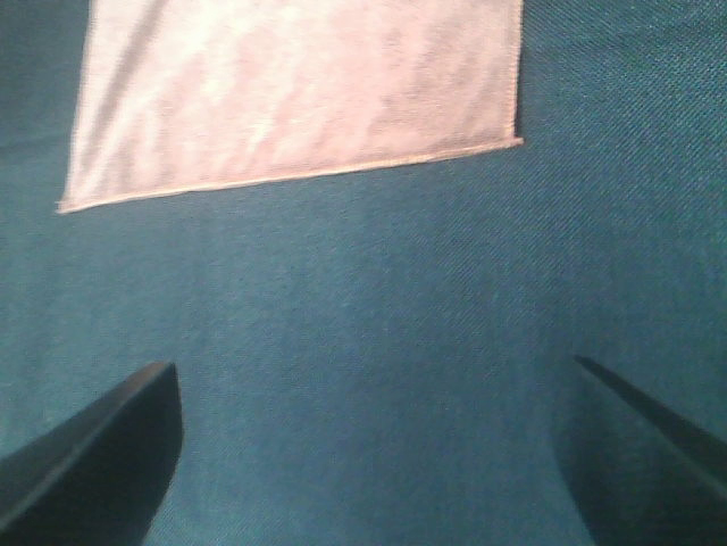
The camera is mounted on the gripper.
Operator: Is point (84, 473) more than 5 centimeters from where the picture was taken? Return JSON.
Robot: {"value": true}
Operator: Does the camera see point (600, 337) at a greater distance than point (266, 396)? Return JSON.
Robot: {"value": false}
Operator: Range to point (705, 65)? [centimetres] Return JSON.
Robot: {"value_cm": 25.1}
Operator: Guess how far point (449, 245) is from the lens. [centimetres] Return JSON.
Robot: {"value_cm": 29.0}
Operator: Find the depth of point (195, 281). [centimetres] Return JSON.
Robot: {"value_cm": 35.7}
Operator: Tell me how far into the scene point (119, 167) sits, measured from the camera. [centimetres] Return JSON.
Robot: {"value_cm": 39.8}
